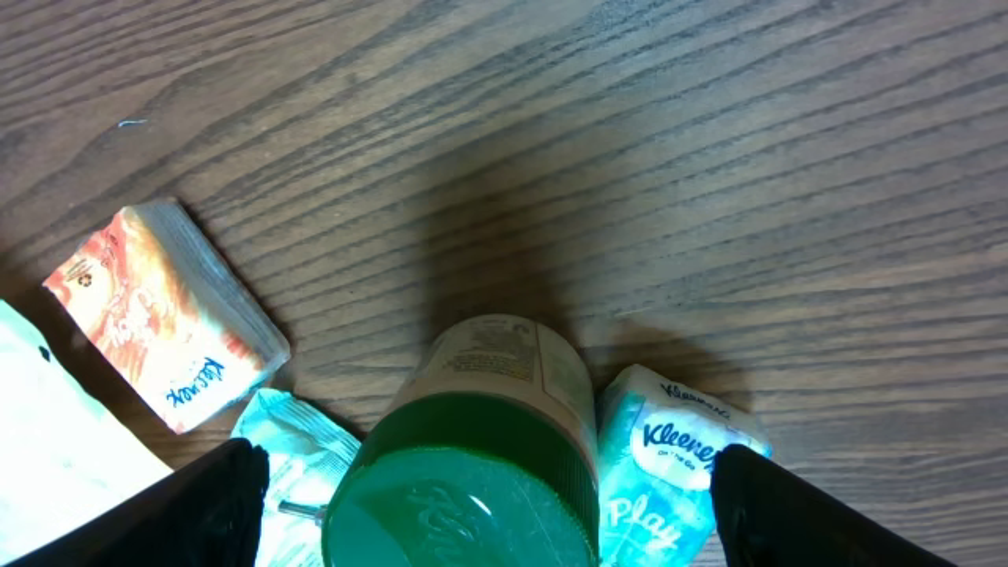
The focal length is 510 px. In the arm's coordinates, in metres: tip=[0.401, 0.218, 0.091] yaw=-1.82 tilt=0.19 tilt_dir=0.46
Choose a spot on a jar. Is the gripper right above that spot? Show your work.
Jar: pixel (473, 471)
Where the gripper would land: (510, 414)
Offset right in the picture ~ -0.006 m
Offset up in the picture ~ -0.007 m
Picture right, in the arm's axes = (cos(yaw), sin(yaw)) = (cos(-1.82), sin(-1.82)) = (-0.247, -0.969)
Picture up, in the arm's axes = (-sin(yaw), cos(yaw)) = (0.969, -0.247)
Move = offset right * picture right + offset up * picture up = -0.006 * (-0.247, -0.969) + (-0.007) * (0.969, -0.247) = (-0.005, 0.008) m
Target = tip + move = (0.401, 0.218) + (-0.005, 0.008) = (0.396, 0.226) m
Distance to move = sqrt((-0.005)**2 + 0.008**2) = 0.009 m
Lined up (within 0.02 m)? 0.009 < 0.02, so yes
